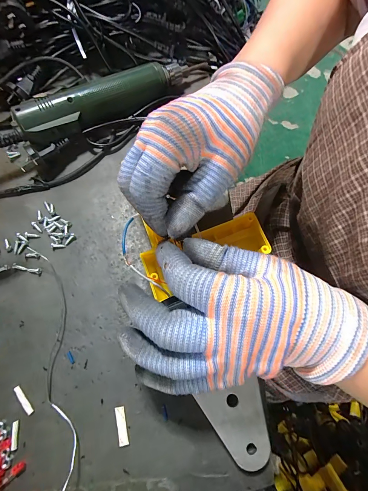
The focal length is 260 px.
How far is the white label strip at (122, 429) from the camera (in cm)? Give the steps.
Opposite edges: (119, 406), (124, 446)
Real span ≈ 3.3 cm
Span in the image = sqrt((124 - 119)^2 + (446 - 406)^2) = 40 px
Distance = focal length * real span / span in the image = 260 * 3.3 / 40 = 21.4 cm
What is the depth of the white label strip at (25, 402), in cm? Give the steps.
Opposite edges: (15, 386), (31, 414)
Real span ≈ 2.7 cm
Span in the image = sqrt((31 - 15)^2 + (414 - 386)^2) = 32 px
Distance = focal length * real span / span in the image = 260 * 2.7 / 32 = 21.9 cm
